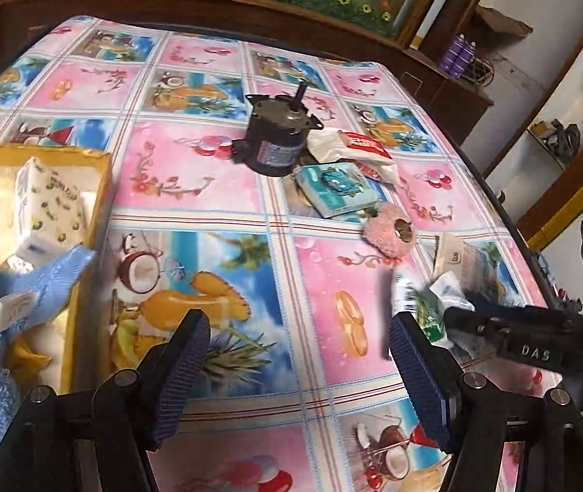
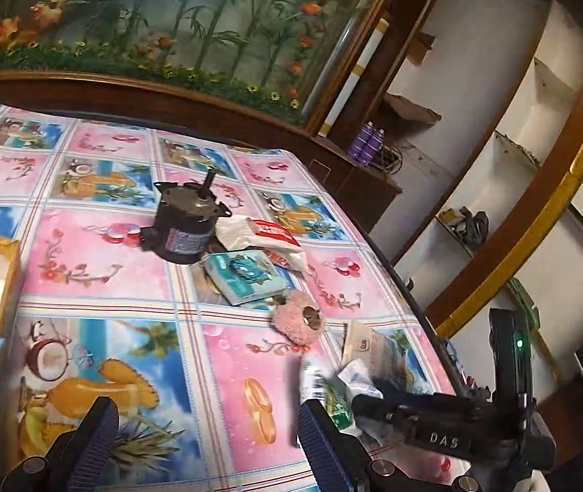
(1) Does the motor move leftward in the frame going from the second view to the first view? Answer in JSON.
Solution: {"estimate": "no"}
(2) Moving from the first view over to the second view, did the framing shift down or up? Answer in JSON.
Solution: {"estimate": "up"}
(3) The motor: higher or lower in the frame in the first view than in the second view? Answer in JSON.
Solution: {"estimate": "higher"}
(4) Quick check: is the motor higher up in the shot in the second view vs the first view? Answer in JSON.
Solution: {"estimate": "no"}
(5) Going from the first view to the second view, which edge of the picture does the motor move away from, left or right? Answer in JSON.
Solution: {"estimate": "right"}
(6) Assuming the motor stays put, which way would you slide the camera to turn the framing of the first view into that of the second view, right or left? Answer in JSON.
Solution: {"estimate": "right"}
